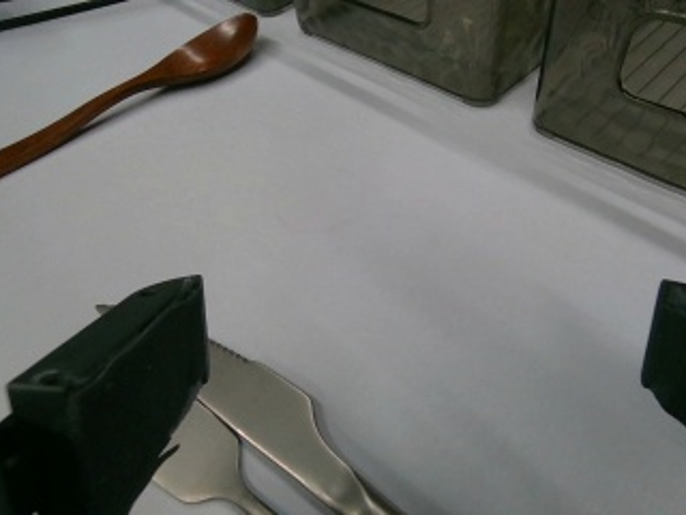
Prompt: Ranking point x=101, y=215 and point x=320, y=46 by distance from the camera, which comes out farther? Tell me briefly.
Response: Point x=320, y=46.

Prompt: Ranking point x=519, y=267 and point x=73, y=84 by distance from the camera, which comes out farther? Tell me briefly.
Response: Point x=73, y=84.

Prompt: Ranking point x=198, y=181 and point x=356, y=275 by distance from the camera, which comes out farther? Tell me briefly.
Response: Point x=198, y=181.

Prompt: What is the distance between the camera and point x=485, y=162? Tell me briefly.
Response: It's roughly 19.9 centimetres from the lens.

